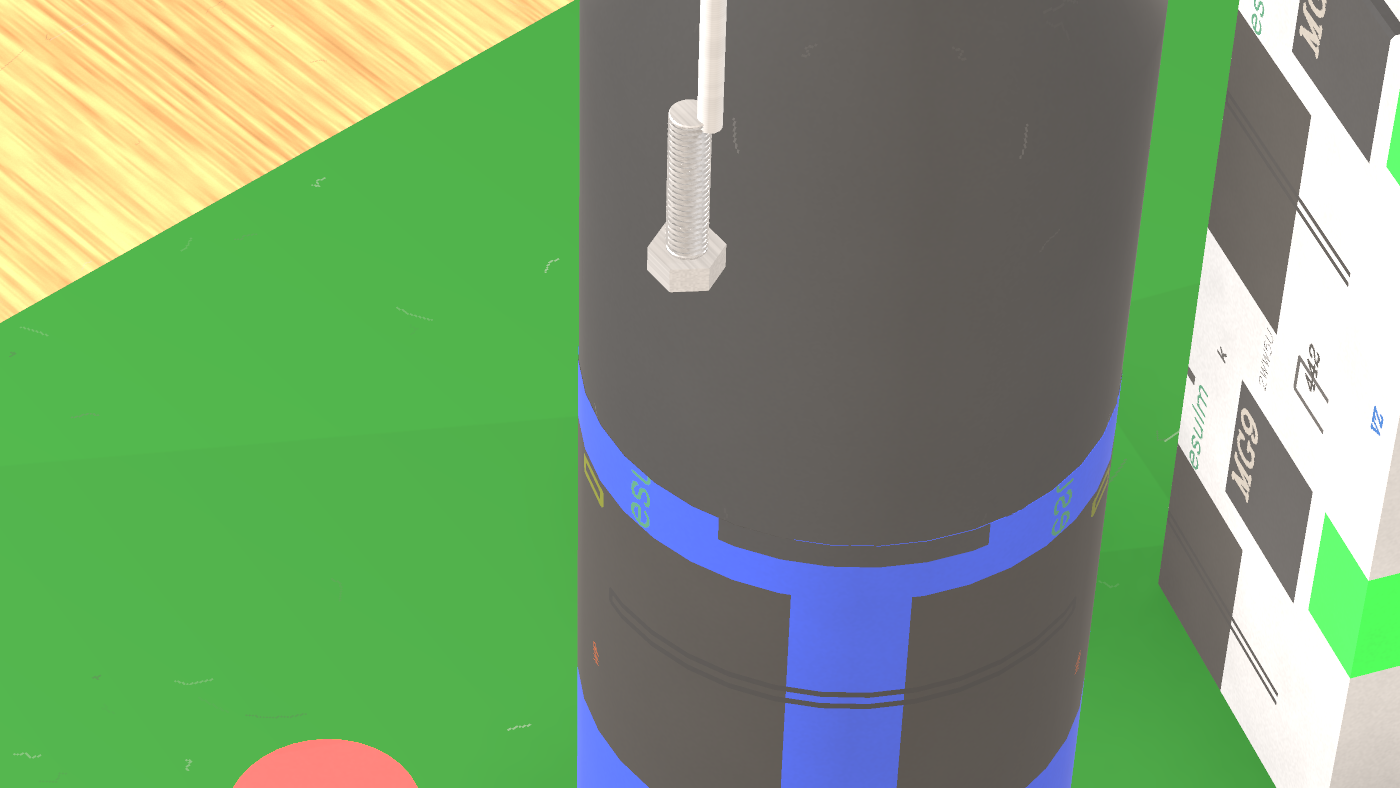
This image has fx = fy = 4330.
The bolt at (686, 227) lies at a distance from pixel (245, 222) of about 22.4 inches.
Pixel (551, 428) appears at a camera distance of 35.7 inches.
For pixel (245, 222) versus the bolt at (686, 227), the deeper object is pixel (245, 222).
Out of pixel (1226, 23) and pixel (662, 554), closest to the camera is pixel (662, 554).
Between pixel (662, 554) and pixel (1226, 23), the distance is 14.2 inches.
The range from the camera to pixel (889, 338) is 25.2 inches.
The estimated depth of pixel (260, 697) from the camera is 33.5 inches.
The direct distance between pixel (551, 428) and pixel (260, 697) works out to 3.7 inches.
